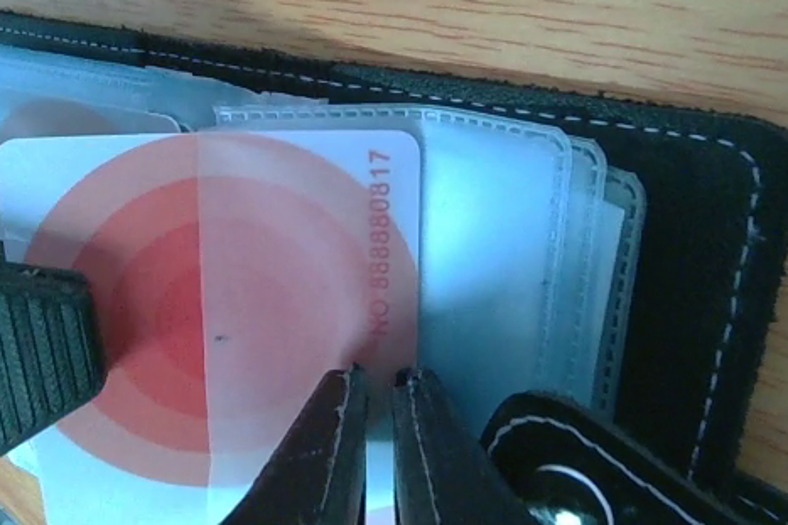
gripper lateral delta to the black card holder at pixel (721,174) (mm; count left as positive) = -35
